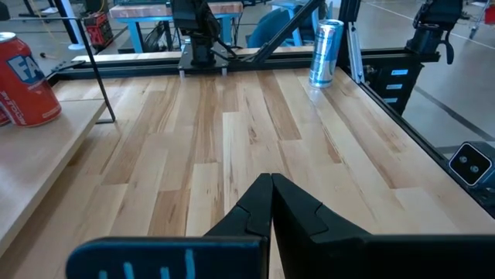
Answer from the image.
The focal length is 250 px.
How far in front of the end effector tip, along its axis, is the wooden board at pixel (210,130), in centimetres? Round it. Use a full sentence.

In the gripper's forward direction, the gap from the tips to the wooden board at pixel (210,130) measures 33 cm.

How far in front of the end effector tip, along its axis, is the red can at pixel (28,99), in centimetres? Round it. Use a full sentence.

In the gripper's forward direction, the gap from the tips to the red can at pixel (28,99) measures 25 cm.

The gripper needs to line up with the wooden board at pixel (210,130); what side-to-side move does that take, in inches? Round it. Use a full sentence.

The lateral offset of the wooden board at pixel (210,130) from the gripper fingertips is 3 in to the left.

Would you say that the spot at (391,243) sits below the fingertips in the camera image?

Yes.

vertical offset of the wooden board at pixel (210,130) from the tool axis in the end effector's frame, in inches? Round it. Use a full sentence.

The up/down offset of the wooden board at pixel (210,130) from the tool axis, in the end effector's frame, is 3 in down.

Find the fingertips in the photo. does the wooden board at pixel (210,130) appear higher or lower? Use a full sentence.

In the photo, the wooden board at pixel (210,130) appears higher than the fingertips.

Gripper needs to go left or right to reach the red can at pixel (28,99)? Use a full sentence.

The side of the gripper that the red can at pixel (28,99) is on is the left.

